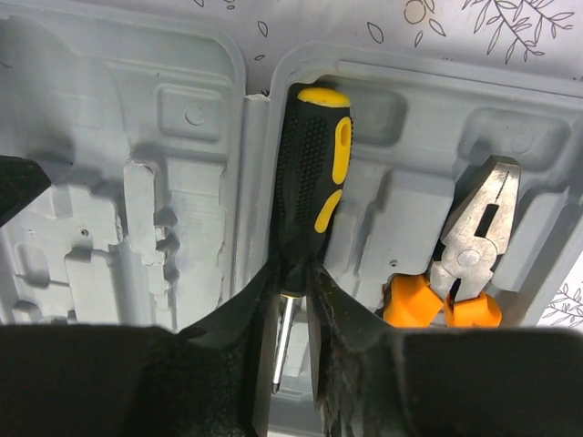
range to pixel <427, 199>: 13.1 cm
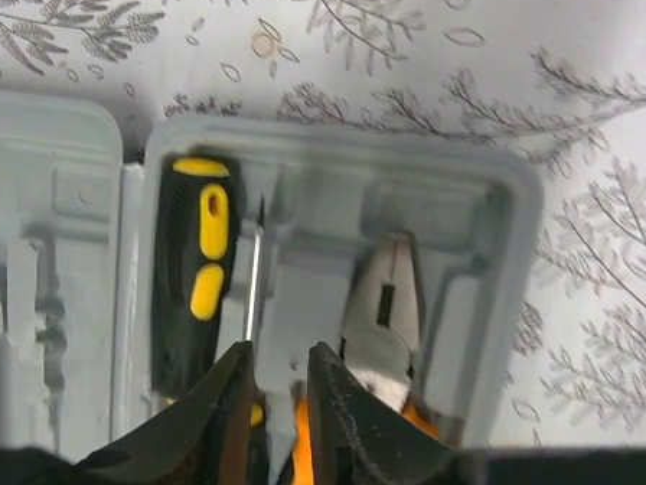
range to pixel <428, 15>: 17.8 cm
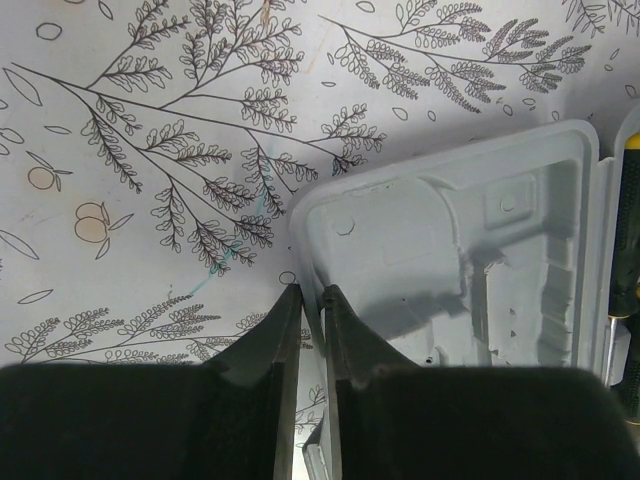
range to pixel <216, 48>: 11.8 cm
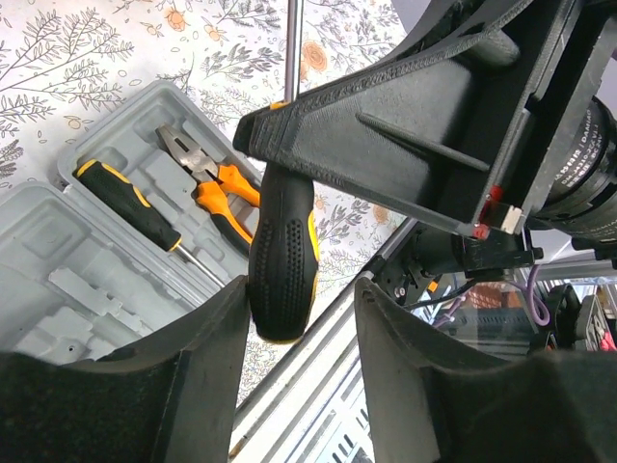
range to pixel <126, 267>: 27.5 cm
